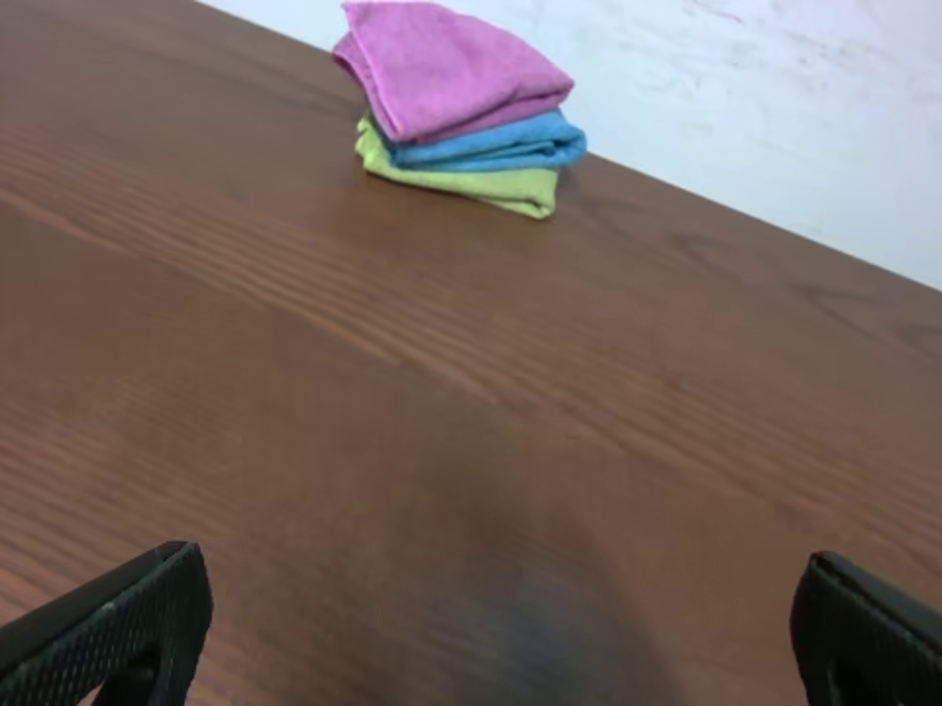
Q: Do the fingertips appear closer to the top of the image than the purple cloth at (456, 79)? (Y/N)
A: N
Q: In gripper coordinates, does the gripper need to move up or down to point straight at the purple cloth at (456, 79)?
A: up
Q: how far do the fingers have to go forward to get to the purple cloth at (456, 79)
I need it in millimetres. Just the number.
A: 417
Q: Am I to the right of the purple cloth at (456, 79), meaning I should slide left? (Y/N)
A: Y
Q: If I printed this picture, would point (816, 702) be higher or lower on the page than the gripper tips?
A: lower
